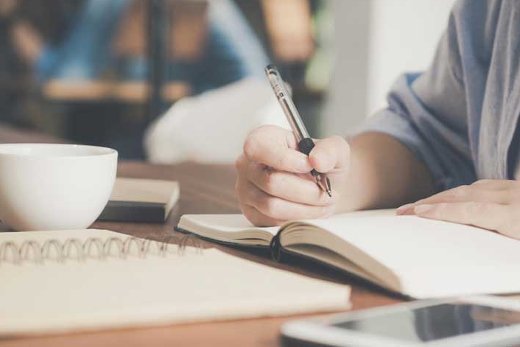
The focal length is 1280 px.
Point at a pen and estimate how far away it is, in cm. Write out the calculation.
Location: (295, 123)
Endpoints: (269, 65), (331, 196)
Apparent size = √((331 - 269)² + (196 - 65)²) = 145 px
Real size ≈ 10.0 cm
Depth = focal length × real size / apparent size = 1280 × 10.0 / 145 = 88.3 cm
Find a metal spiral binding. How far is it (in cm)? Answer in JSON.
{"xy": [40, 250], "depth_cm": 68.0}
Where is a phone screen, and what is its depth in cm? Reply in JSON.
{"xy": [437, 320], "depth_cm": 60.5}
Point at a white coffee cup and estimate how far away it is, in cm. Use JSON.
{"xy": [42, 183], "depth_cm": 78.6}
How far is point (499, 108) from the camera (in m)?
1.087
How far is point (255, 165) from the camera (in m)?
0.882
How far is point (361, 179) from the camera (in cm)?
98.7
